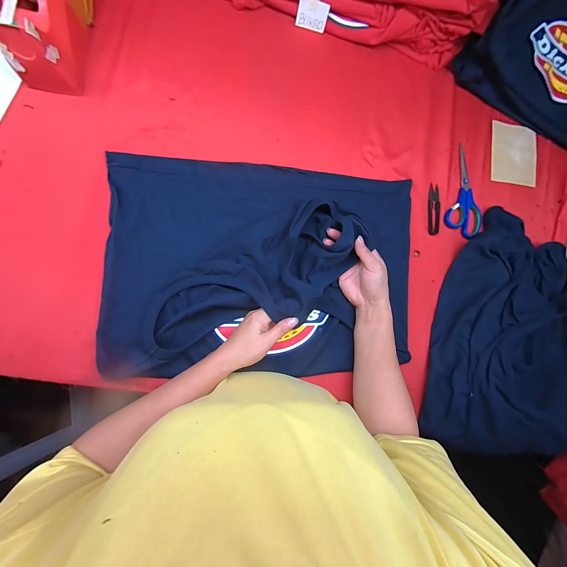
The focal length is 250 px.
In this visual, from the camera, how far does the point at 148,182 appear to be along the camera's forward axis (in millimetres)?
404

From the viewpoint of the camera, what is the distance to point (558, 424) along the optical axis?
1.571ft

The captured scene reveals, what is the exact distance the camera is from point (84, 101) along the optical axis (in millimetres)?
399

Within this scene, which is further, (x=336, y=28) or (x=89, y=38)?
(x=336, y=28)

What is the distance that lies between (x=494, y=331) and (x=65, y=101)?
0.82 m

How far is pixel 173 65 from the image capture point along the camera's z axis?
0.43 metres

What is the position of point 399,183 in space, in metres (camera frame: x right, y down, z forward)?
(0.214, -0.184, 0.465)

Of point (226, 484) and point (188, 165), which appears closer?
point (226, 484)

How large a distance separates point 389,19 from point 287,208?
387 mm

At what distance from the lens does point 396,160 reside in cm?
48.1

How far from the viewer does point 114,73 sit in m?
0.41

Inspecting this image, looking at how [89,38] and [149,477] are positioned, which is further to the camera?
[89,38]

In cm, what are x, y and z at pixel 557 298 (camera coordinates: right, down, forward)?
(49.5, 2.7, 45.5)

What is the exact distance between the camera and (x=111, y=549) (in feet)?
0.50

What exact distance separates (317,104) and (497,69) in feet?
1.05

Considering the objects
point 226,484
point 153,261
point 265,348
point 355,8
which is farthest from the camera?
point 355,8

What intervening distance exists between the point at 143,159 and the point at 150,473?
42.1 centimetres

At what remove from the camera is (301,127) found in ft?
1.50

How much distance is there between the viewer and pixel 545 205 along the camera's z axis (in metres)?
0.53

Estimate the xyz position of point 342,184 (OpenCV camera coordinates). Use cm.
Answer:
(10.8, -18.1, 45.9)

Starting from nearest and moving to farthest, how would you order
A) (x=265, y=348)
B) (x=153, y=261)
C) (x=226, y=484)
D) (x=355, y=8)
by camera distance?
(x=226, y=484), (x=265, y=348), (x=153, y=261), (x=355, y=8)

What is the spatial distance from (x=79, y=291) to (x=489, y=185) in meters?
0.77

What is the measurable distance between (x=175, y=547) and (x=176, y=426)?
9.3 cm
